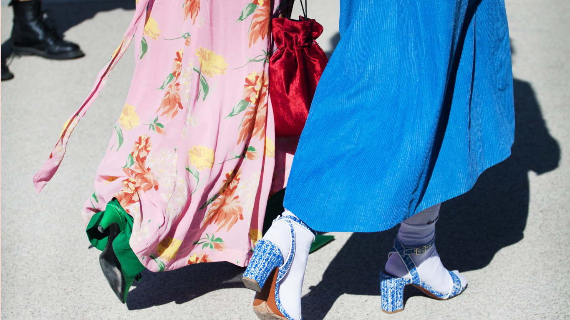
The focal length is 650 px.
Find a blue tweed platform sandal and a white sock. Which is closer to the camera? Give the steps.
Blue tweed platform sandal: pixel (271, 273), depth ≈ 143.5 cm
White sock: pixel (426, 260), depth ≈ 162.2 cm
Comparison: 143.5 < 162.2
Closer to the camera: blue tweed platform sandal
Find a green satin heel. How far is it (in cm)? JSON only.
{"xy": [115, 248], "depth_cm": 151.3}
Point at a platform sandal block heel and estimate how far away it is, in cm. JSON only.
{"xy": [398, 283], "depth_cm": 162.7}
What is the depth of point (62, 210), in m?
2.079
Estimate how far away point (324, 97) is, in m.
1.420
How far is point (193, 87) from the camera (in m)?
1.508
